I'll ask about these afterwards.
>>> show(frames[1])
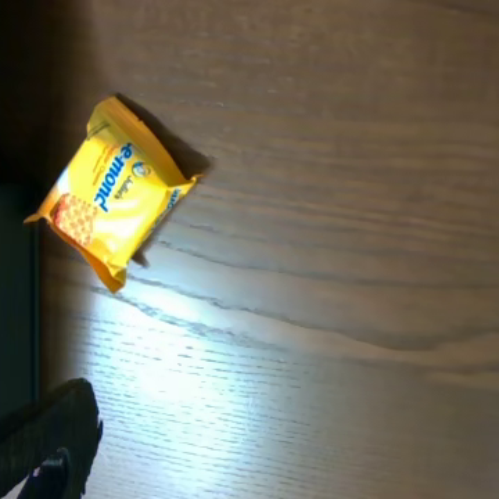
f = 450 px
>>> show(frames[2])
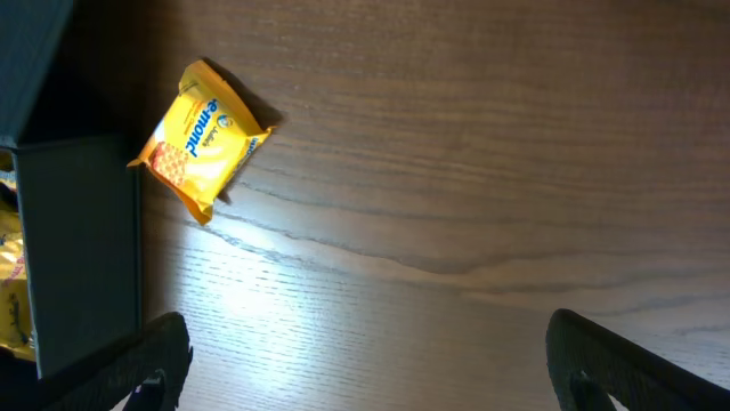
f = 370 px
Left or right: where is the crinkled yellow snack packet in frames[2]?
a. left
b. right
a
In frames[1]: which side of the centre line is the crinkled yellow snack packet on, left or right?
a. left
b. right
a
